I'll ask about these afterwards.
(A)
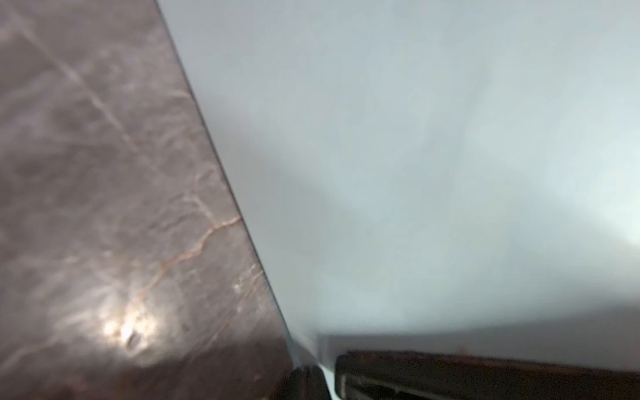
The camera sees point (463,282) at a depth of 6 centimetres.
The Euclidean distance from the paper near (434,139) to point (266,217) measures 4 centimetres.
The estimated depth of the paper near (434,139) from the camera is 5 centimetres.
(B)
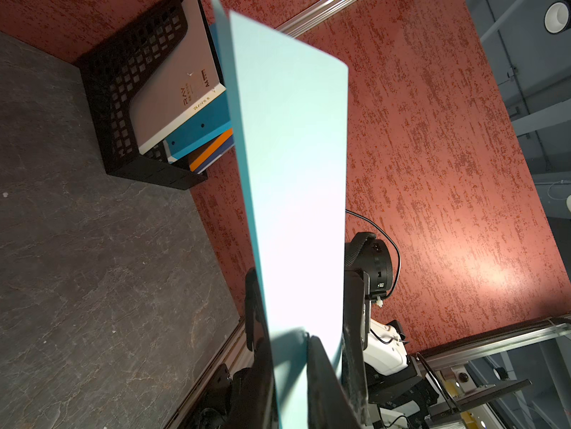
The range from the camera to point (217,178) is 83 centimetres.
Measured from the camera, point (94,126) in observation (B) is 54 centimetres away.
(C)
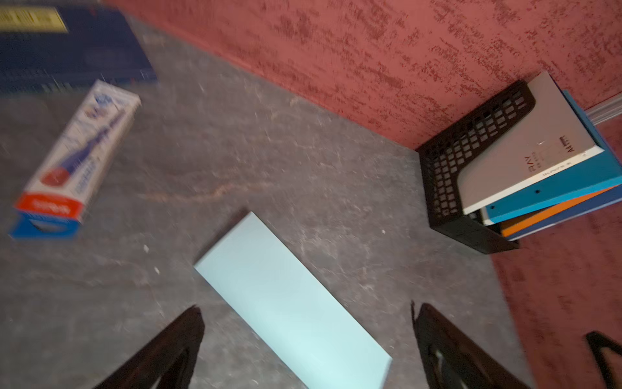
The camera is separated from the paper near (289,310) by 31 centimetres.
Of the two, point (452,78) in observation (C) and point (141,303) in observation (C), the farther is point (452,78) in observation (C).
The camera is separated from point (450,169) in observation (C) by 59 centimetres.
